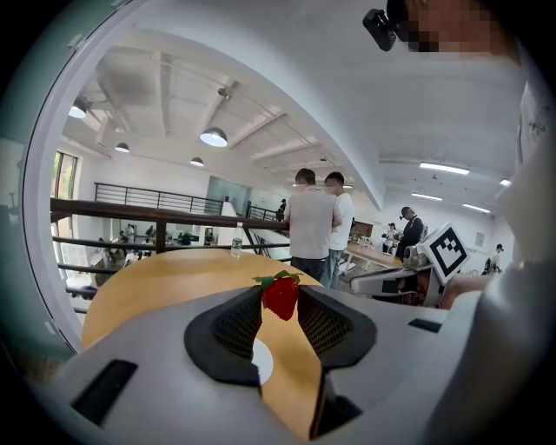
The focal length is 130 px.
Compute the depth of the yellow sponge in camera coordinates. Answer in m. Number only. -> Not in this picture
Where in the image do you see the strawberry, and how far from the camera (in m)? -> (x=281, y=296), 0.10 metres
